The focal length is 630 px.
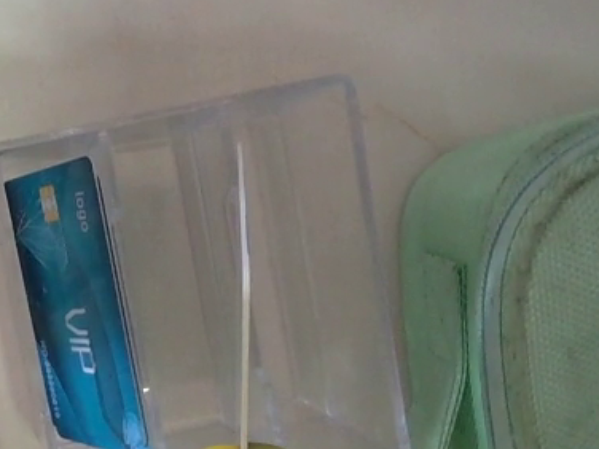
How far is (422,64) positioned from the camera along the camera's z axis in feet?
0.74

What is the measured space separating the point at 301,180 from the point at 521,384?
0.11 meters

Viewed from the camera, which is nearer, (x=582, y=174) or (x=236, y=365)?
(x=582, y=174)

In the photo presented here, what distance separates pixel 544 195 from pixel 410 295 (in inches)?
3.29

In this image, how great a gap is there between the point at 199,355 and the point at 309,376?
0.04 metres

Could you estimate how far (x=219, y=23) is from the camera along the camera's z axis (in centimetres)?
21.7

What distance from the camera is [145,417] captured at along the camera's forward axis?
0.579ft

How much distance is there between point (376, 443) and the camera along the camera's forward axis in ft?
0.74

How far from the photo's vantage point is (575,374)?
0.468 ft

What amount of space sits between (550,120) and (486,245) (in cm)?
10.5

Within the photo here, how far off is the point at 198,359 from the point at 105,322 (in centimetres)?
5.2

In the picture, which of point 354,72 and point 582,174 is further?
point 354,72

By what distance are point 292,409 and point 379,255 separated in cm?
6.3

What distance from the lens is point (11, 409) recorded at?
21.2 cm

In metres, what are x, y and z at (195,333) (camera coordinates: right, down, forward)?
(-0.037, 0.039, 0.219)

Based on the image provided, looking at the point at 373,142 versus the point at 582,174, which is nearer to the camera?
the point at 582,174

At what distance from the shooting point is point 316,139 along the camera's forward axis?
8.77 inches

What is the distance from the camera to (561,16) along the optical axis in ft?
0.76

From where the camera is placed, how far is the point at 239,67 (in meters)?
0.22

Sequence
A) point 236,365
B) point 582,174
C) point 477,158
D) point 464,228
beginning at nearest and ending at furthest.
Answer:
point 582,174, point 464,228, point 477,158, point 236,365

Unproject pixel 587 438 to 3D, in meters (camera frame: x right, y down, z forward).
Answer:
(0.064, 0.048, 0.144)

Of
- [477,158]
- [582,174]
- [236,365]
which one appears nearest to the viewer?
[582,174]

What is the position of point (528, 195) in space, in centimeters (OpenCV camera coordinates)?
(4.9, -0.6, 14.2)
